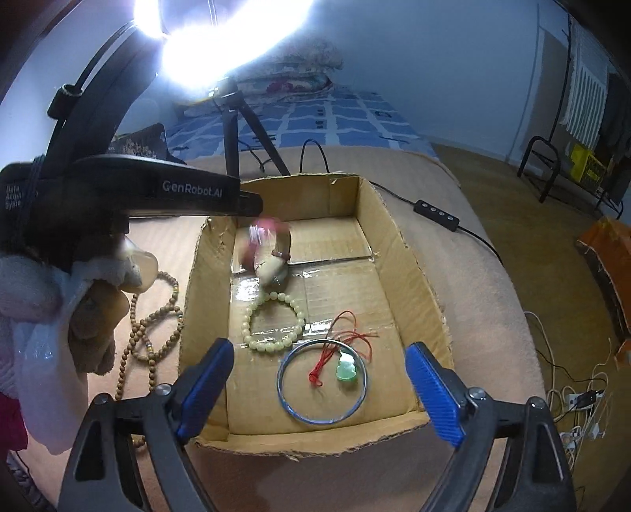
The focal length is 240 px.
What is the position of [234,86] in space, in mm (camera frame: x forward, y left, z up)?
(231, 107, 244)

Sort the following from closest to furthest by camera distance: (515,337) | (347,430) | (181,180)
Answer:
(181,180), (347,430), (515,337)

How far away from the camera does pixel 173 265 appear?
0.269 meters

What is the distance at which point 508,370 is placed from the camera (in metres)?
0.178

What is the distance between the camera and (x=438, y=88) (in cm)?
106.5

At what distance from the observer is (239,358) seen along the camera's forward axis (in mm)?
193

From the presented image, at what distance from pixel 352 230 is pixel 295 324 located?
0.449ft

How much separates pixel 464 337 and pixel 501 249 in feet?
2.719

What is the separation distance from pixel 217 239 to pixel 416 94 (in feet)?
5.245

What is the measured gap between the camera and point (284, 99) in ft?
2.765

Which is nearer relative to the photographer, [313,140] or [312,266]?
[312,266]

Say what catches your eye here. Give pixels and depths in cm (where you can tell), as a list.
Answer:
- pale bead bracelet (273, 319)
- black tripod (231, 139): 27.0 cm
- open cardboard box (398, 244): 20.6 cm
- brown-strap watch (272, 256): 23.2 cm
- brown bead necklace (157, 327)
- green jade pendant (346, 368): 18.0 cm

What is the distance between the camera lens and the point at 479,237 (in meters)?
0.288

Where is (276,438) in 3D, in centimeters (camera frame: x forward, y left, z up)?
(14.3, 2.9, -11.8)

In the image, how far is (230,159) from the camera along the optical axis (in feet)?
0.934

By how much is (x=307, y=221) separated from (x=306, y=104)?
0.793 meters

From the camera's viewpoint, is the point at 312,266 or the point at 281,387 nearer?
the point at 281,387

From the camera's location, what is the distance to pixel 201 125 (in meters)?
0.717
